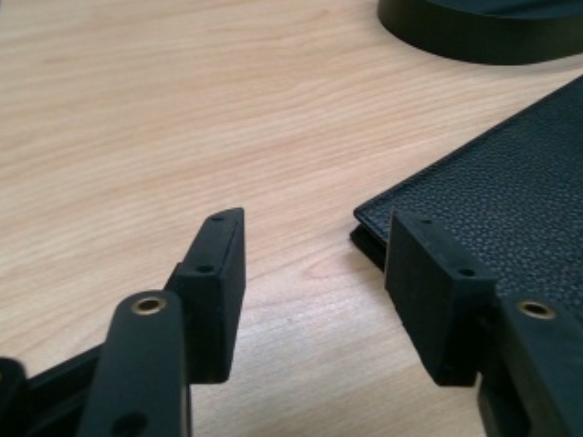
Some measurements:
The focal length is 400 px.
> What's the camera depth reading for the spot at pixel (456, 292) in metres? Just the number.
0.072
> What's the camera depth reading for the spot at pixel (197, 255) in metres? Just the number.
0.079
> What's the camera depth reading for the spot at pixel (226, 314) in metres? Just the number.
0.076
